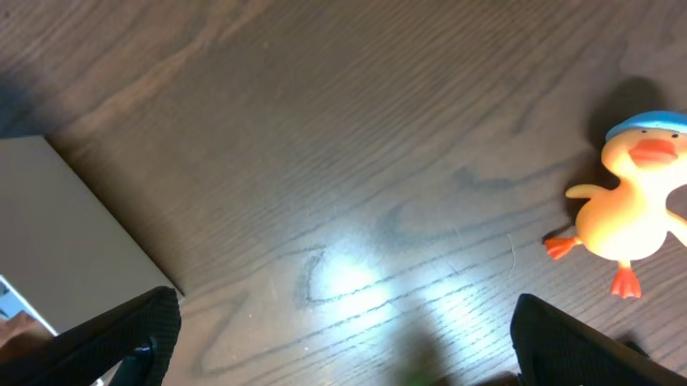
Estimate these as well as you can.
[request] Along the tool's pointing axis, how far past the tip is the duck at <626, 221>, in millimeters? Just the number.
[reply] 131
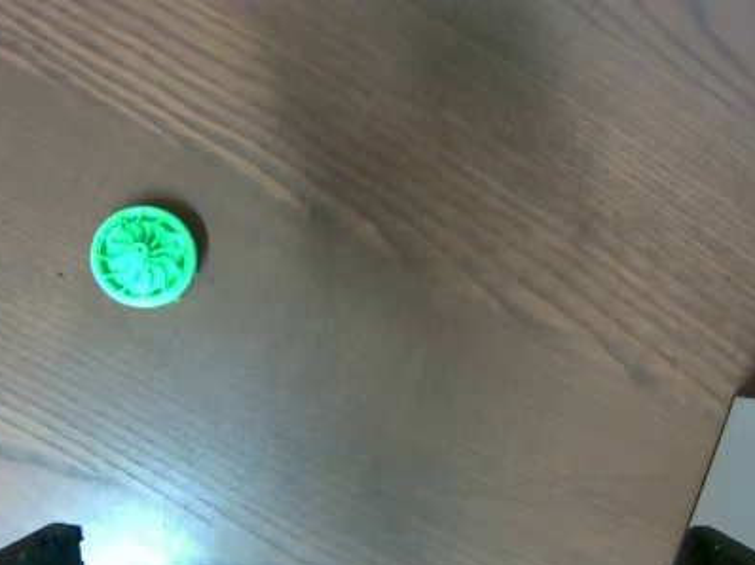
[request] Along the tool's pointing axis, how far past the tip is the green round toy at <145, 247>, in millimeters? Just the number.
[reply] 232
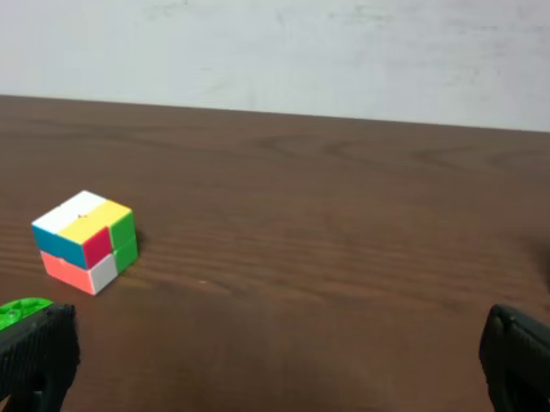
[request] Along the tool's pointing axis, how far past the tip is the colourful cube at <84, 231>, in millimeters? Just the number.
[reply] 175
